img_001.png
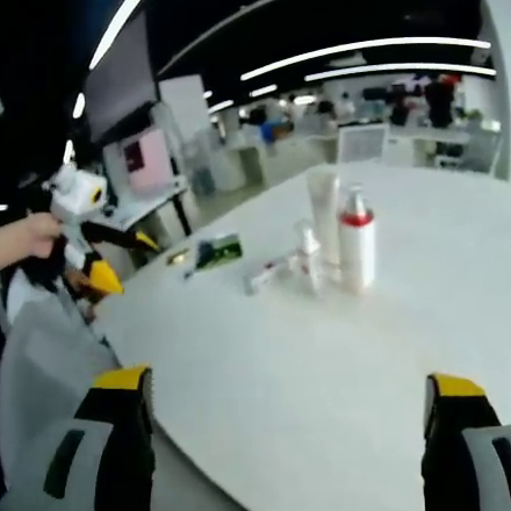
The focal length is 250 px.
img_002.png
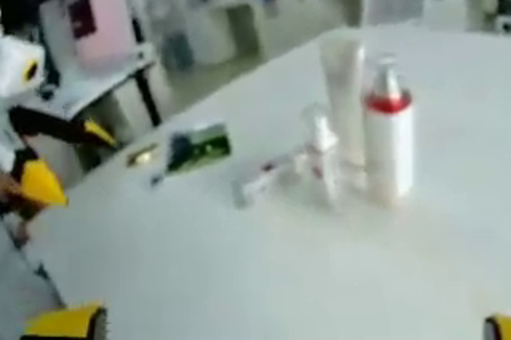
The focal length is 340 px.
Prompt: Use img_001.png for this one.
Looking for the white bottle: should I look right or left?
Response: right

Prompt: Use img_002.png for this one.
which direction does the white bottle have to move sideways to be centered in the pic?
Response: left

